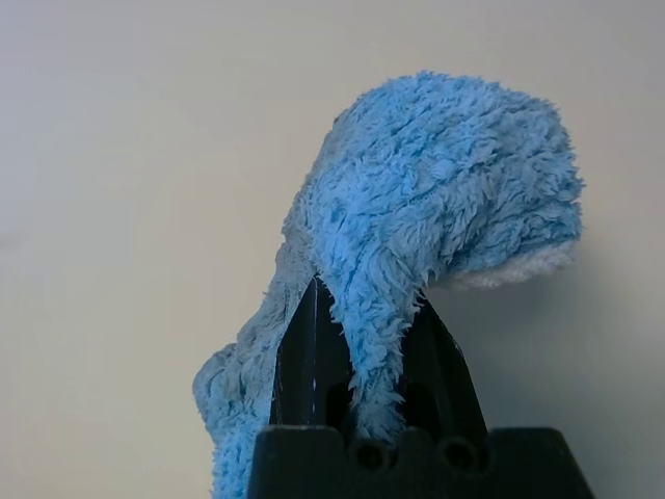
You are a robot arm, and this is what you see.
The surface at (439, 200) appears at a camera distance of 9 centimeters.
The picture puts the surface at (184, 370) at a depth of 23 centimeters.
The depth of the surface at (183, 335) is 24 centimeters.
The 3D distance between the surface at (60, 54) and the surface at (259, 87) comes to 24 centimeters.
Relative to the camera, the surface at (271, 138) sits at a depth of 29 centimeters.
